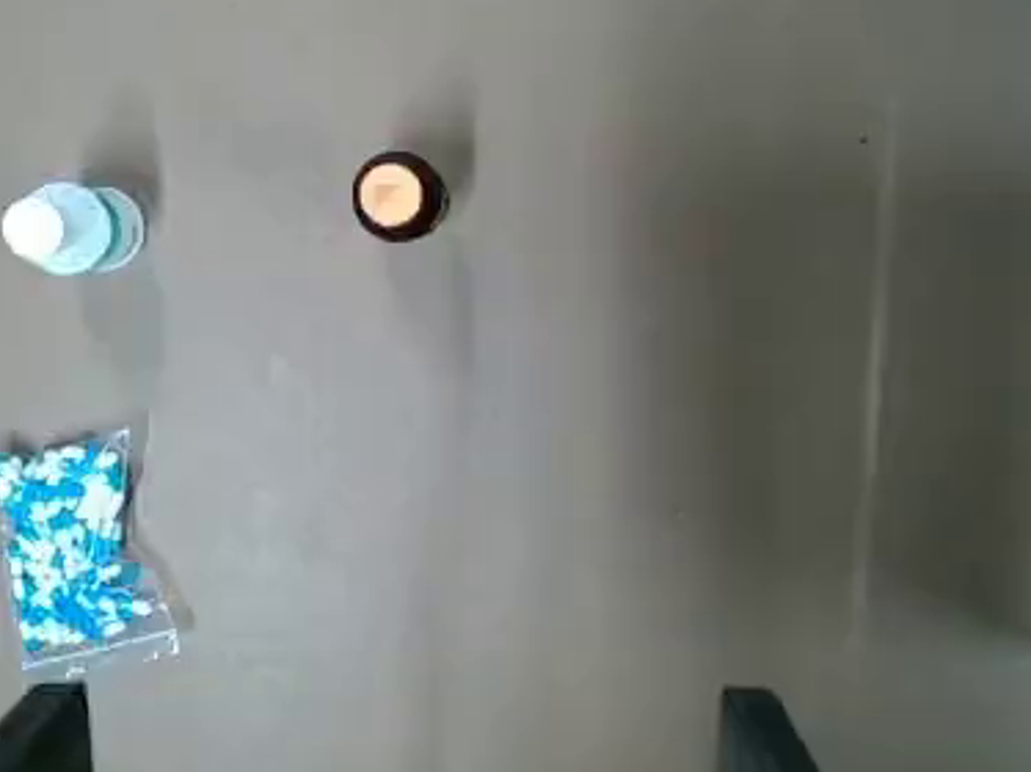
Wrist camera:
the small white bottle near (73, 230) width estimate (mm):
45
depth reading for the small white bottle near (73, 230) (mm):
518
